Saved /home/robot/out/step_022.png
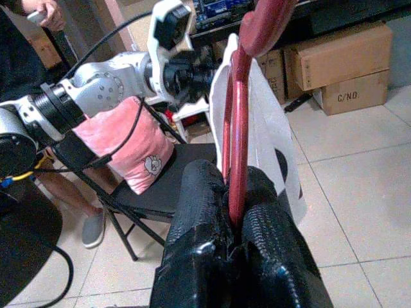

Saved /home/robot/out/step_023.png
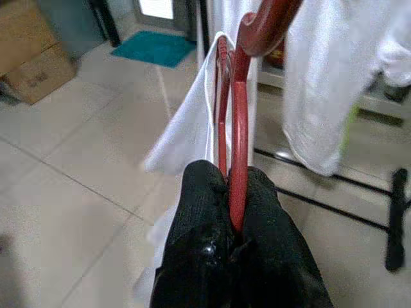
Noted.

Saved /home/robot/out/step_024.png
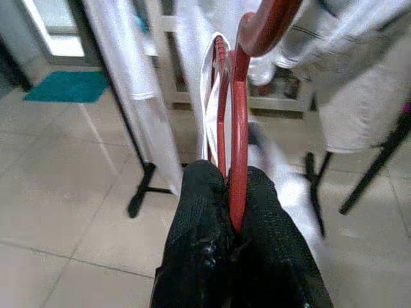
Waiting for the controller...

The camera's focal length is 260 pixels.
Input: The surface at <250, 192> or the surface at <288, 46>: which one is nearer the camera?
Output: surface at <250, 192>
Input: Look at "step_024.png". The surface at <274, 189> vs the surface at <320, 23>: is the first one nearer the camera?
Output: yes
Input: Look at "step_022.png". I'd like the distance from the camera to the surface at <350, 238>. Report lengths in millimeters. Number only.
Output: 917
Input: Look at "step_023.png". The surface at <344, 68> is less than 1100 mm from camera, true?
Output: yes
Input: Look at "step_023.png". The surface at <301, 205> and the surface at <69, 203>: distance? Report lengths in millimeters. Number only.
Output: 834
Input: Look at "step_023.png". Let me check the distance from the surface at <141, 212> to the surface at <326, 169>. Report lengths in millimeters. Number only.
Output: 620
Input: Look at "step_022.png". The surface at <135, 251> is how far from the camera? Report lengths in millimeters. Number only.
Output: 1140
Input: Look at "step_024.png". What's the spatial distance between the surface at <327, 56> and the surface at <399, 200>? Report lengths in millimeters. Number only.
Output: 756
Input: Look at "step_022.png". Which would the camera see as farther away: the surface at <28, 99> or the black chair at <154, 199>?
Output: black chair at <154, 199>
